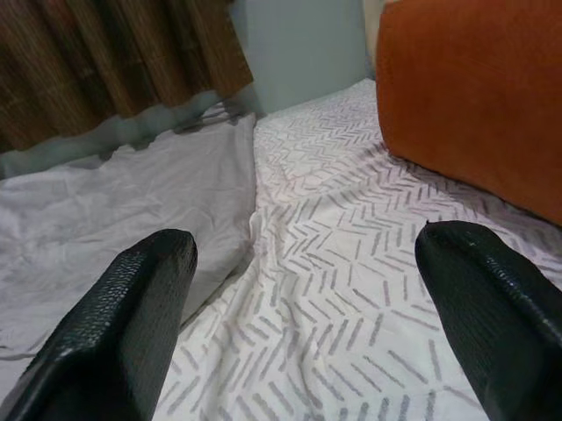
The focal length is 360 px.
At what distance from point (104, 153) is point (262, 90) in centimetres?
49.1

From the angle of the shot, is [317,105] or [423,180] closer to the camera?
[423,180]

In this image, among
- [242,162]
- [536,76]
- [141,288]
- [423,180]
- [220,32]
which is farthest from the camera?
[220,32]

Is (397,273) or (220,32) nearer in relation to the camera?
(397,273)

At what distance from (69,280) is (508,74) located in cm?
59.3

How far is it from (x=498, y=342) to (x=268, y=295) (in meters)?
0.33

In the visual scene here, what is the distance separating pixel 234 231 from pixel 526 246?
0.33 metres

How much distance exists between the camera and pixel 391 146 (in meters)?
0.54

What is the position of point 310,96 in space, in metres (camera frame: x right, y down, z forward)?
(0.081, -0.340, 1.050)

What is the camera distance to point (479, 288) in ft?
0.24

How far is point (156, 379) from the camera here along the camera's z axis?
0.07m

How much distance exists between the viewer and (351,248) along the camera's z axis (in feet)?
1.34

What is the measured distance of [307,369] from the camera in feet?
0.96

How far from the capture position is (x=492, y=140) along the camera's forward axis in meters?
0.34

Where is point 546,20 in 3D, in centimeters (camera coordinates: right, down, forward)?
(20.5, -14.8, 27.0)

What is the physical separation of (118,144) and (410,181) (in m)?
0.86

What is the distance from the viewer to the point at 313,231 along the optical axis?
463 millimetres

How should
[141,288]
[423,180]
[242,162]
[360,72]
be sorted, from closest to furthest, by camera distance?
[141,288], [423,180], [242,162], [360,72]

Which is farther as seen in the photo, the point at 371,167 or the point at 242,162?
the point at 242,162

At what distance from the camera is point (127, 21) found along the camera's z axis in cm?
84.4

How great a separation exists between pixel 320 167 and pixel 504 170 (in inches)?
12.96

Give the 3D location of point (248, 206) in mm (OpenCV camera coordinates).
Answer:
(-54, -6, 556)

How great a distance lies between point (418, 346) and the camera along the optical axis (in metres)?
0.28
